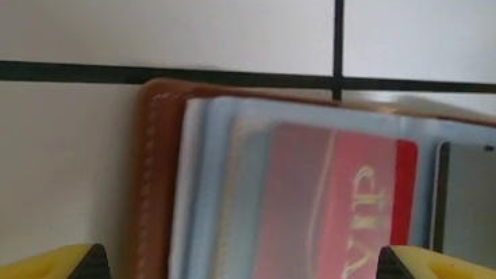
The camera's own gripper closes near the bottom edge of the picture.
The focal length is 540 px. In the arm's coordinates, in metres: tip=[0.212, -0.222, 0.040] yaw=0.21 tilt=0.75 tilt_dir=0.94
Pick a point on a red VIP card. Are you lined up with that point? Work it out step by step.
Red VIP card: at (338, 190)
Going straight down, the gripper lands at: (181, 239)
Gap right in the image ~ 0.044 m
Gap up in the image ~ 0.005 m
Image right, in the arm's axes = (cos(yaw), sin(yaw)) = (cos(0.21), sin(0.21)) = (0.978, 0.208)
Image up, in the arm's axes = (-sin(yaw), cos(yaw)) = (-0.208, 0.978)
Move = gap right * image right + gap up * image up = 0.044 * (0.978, 0.208) + 0.005 * (-0.208, 0.978) = (0.042, 0.014) m
Goal = tip + move = (0.212, -0.222) + (0.042, 0.014) = (0.254, -0.208) m
Distance to move = sqrt(0.042**2 + 0.014**2) = 0.044 m
Lined up (within 0.02 m)? 0.044 >= 0.02, so no
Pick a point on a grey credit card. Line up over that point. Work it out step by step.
Grey credit card: at (476, 194)
Going straight down, the gripper lands at: (181, 239)
Gap right in the image ~ 0.108 m
Gap up in the image ~ -0.004 m
Image right, in the arm's axes = (cos(yaw), sin(yaw)) = (cos(0.21), sin(0.21)) = (0.978, 0.208)
Image up, in the arm's axes = (-sin(yaw), cos(yaw)) = (-0.208, 0.978)
Move = gap right * image right + gap up * image up = 0.108 * (0.978, 0.208) + (-0.004) * (-0.208, 0.978) = (0.106, 0.019) m
Goal = tip + move = (0.212, -0.222) + (0.106, 0.019) = (0.318, -0.203) m
Distance to move = sqrt(0.106**2 + 0.019**2) = 0.108 m
Lined up before moving (within 0.02 m)? 0.108 >= 0.02, so no
